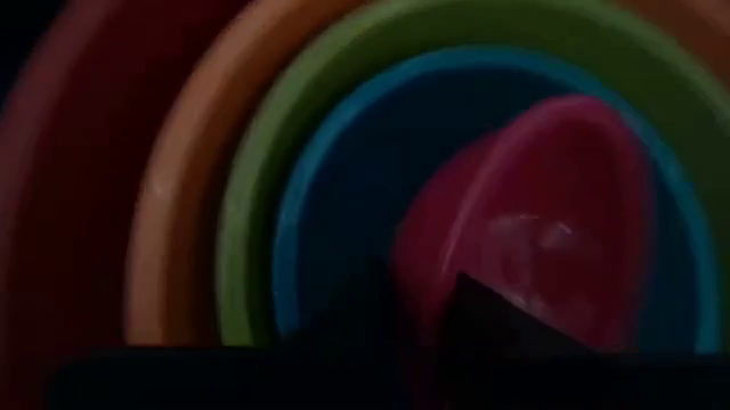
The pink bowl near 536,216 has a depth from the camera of 13 cm.
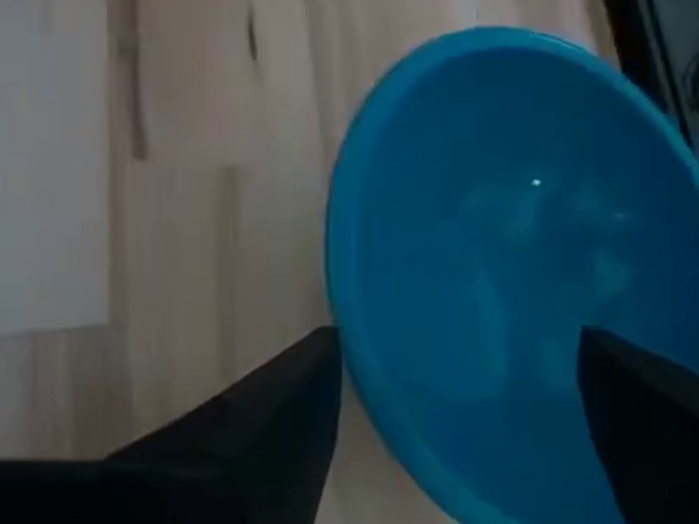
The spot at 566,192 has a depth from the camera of 20 cm.
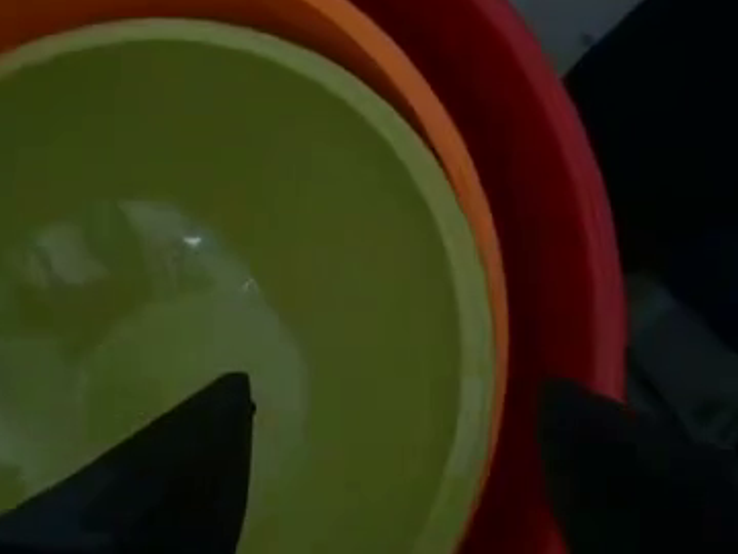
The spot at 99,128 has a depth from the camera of 19 cm.
